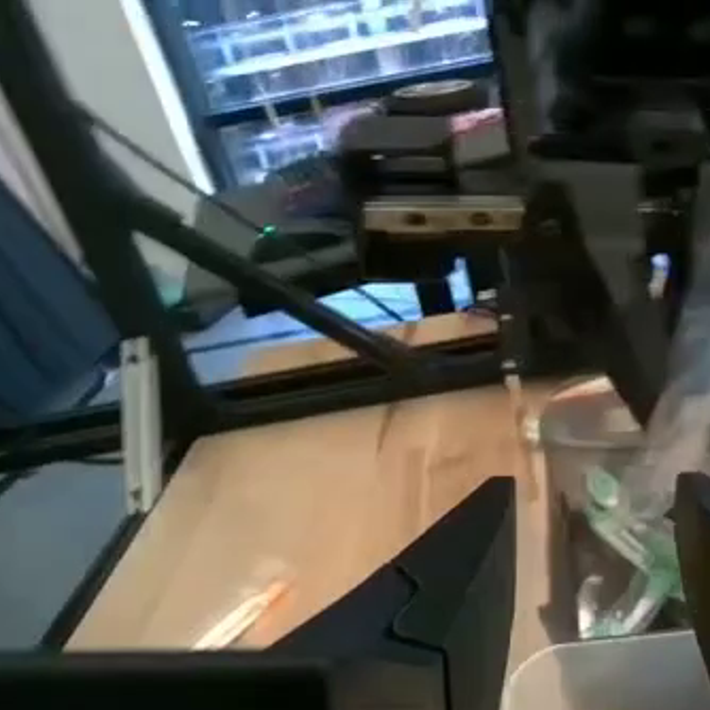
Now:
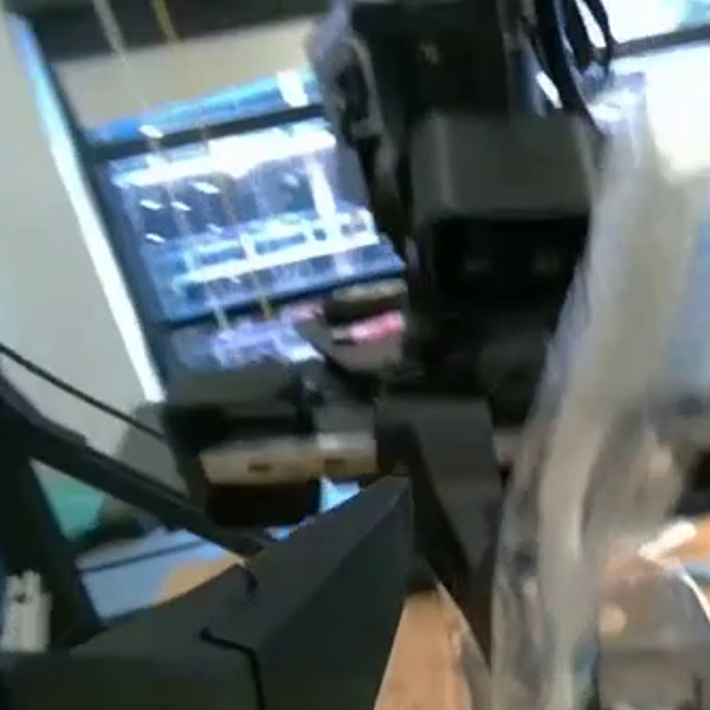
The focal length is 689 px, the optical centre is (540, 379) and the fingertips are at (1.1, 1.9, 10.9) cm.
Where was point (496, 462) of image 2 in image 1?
[642, 224]
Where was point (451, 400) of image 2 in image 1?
[603, 162]
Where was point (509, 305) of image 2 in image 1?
[653, 75]
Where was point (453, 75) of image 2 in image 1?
out of view
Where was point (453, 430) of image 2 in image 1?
[605, 189]
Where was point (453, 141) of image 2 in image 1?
out of view
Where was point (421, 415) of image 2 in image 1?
[575, 174]
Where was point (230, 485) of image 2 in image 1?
[387, 234]
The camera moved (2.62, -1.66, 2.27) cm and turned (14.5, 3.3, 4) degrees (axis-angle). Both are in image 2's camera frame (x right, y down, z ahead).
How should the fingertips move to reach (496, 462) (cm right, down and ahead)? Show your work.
Same point in image 1: (642, 224)
Lens distortion: small
Corrected for the turn = (642, 224) rotated by (-14.5, -3.3, -4) degrees = (595, 396)
Disparity in x = 595 - 496 = 99 px
Pixels from centre = 595 - 540 = 55 px
Depth = (focal length × move right - pixels from centre × move ahead) / disparity = (689 × 2.62 - 55 × 2.27) / 99 = (1805.18 - 124.85) / 99 = 1680.33 / 99 = 17.0 cm
Right of the camera = (x - centre x) × depth / focal length = (496 - 540) × 17.0 / 689 = -1.1 cm
Down from the camera = (y - centre y) × depth / focal length = (462 - 379) × 17.0 / 689 = 2.0 cm
From the fingertips = (right, down, depth) - fingertips = (-1.1, 2.0, 17.0) - (1.1, 1.9, 10.9) = (-2.2, 0.1, 6.1) cm
Would closing now pinch that exact spot? no
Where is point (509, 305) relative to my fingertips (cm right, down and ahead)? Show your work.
Same point in image 1: (653, 75)
Lens distortion: small
Corrected for the turn = (653, 75) rotated by (-14.5, -3.3, -4) degrees = (592, 262)
Disparity in x = 592 - 509 = 83 px
Pixels from centre = 592 - 540 = 52 px
Depth = (focal length × move right - pixels from centre × move ahead) / disparity = (689 × 2.62 - 52 × 2.27) / 83 = (1805.18 - 118.04) / 83 = 1687.14 / 83 = 20.3 cm
Right of the camera = (x - centre x) × depth / focal length = (509 - 540) × 20.3 / 689 = -0.9 cm
Down from the camera = (y - centre y) × depth / focal length = (305 - 379) × 20.3 / 689 = -2.2 cm
From the fingertips = (right, down, depth) - fingertips = (-0.9, -2.2, 20.3) - (1.1, 1.9, 10.9) = (-2.0, -4.1, 9.4) cm
Would closing now pinch that exact spot? no
